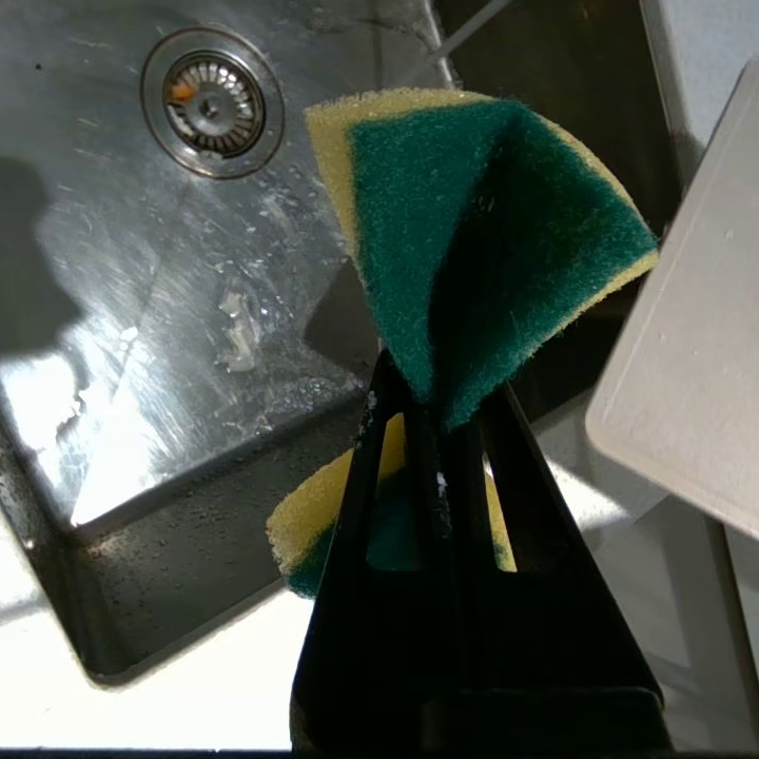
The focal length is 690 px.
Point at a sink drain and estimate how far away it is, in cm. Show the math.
Location: (207, 91)
Opposite edges: (142, 103), (281, 103)
Apparent size = 281 - 142 = 139 px
Actual size ≈ 11.3 cm
Depth = focal length · actual size / apparent size = 690 · 11.3 / 139 = 56.1 cm
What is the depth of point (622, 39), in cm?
51.3
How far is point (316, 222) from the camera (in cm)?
58.9
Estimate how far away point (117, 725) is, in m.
0.302
